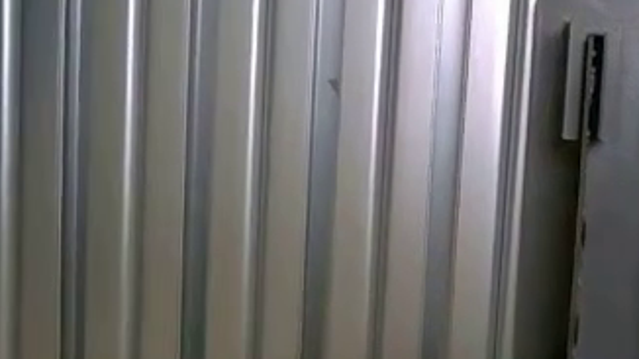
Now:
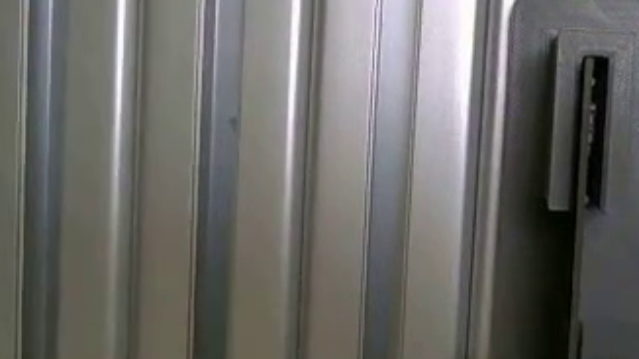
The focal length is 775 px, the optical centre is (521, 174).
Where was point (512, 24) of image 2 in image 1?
[537, 13]
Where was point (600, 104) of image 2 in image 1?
[598, 69]
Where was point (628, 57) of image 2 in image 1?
[618, 36]
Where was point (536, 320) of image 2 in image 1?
[553, 223]
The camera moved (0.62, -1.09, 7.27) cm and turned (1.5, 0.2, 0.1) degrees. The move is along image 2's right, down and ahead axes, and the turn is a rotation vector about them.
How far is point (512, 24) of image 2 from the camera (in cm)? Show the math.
Match in image 1: (537, 13)
Lens distortion: small
Without the rotation = (537, 13) rotated by (-1.5, -0.2, -0.1) degrees = (534, 34)
Parallax in x = 534 - 512 = 22 px
Pixels from centre = 534 - 521 = 13 px
Depth = (focal length * move right - pixels from centre * move ahead) / parallax = (775 * 0.62 - 13 * 7.27) / 22 = (480.5 - 94.51) / 22 = 385.99 / 22 = 17.5 cm
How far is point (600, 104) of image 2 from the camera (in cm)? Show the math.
Match in image 1: (598, 69)
Lens distortion: small
Without the rotation = (598, 69) rotated by (-1.5, -0.2, -0.1) degrees = (595, 89)
Parallax in y = 89 - 104 = -15 px
Pixels from centre = 89 - 174 = -85 px
Depth = (focal length * move down - pixels from centre * move ahead) / parallax = (775 * (-1.09) - (-85) * 7.27) / (-15) = (-844.75 - (-617.95)) / (-15) = -226.8 / (-15) = 15.1 cm
